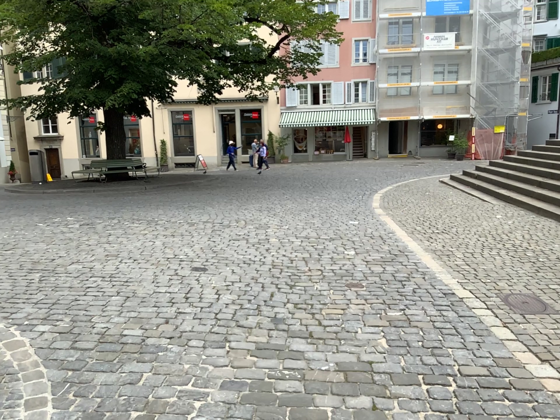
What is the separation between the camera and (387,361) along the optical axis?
3.13 m

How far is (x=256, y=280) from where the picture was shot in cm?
486

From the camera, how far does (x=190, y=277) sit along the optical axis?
4.90 m

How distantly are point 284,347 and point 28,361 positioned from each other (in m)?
1.70

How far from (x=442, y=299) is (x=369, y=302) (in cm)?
68

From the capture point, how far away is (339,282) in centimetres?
484

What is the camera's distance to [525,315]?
3.95 meters

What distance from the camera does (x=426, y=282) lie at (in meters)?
4.83

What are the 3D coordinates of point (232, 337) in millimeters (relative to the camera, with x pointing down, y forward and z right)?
(945, 3498, -324)

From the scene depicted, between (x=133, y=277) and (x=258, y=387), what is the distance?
100 inches

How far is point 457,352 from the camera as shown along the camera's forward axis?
3.27m

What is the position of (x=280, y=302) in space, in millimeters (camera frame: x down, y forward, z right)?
(832, 4254, 42)

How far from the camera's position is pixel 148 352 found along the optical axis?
3.20 m

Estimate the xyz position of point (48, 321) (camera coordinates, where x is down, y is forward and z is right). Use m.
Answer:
(0.89, 3.76, -1.82)

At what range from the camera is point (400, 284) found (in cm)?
477

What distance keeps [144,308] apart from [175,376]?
4.12 feet

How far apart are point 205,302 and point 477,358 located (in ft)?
7.39
